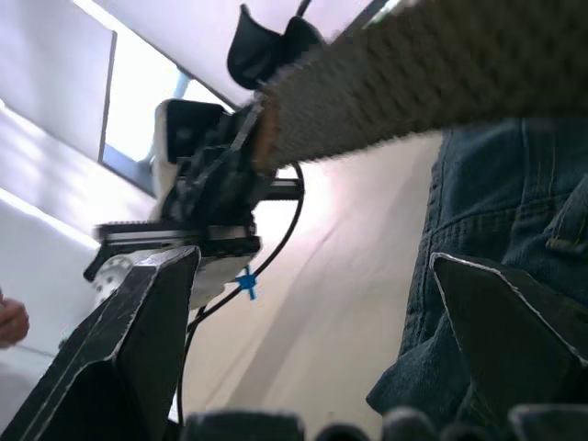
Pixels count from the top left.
the point at (256, 163) distance to camera: 5.7 inches
farther object (the point at (515, 347) | the point at (410, 266)): the point at (410, 266)
depth excess of the point at (162, 112) over the point at (171, 335): 5.3 inches
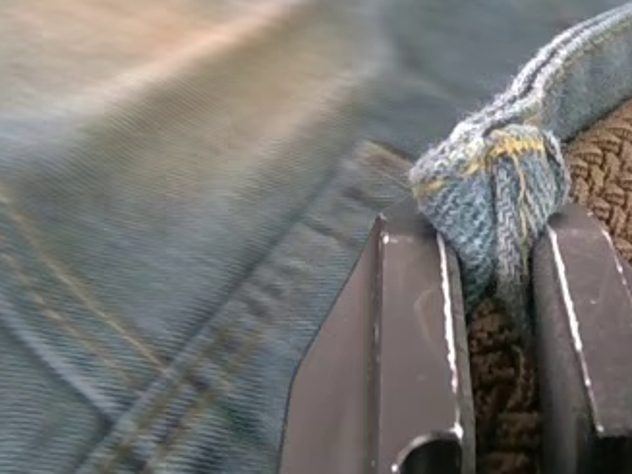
the point at (399, 117) distance to camera: 7.9 inches
farther object (the point at (373, 78) | the point at (78, 213)): the point at (373, 78)
depth excess of the point at (157, 105) over the point at (578, 128): 3.3 inches
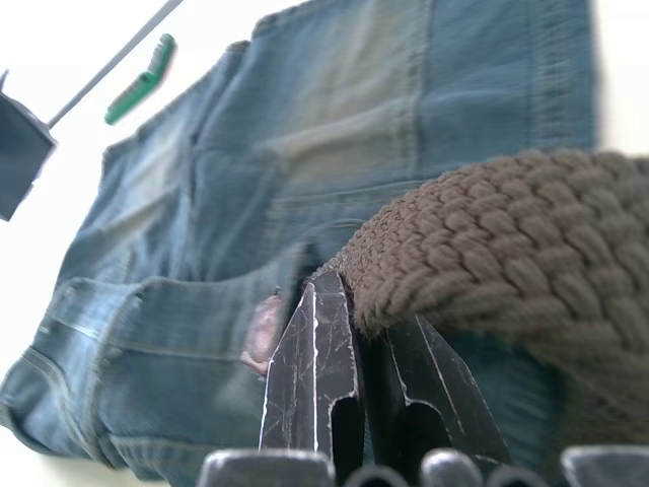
the point at (292, 78) distance to camera: 11.8 inches
farther object (the point at (326, 14) | the point at (303, 262)): the point at (326, 14)
depth excess of the point at (455, 148) over the point at (329, 320): 4.3 inches
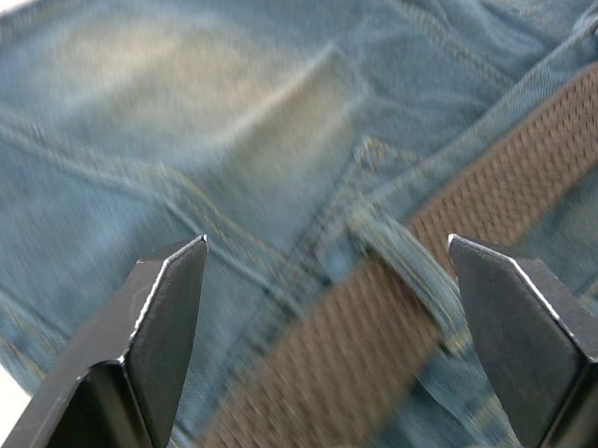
the point at (253, 50) distance to camera: 9.2 inches
farther object (the point at (313, 199) | the point at (478, 41)): the point at (478, 41)
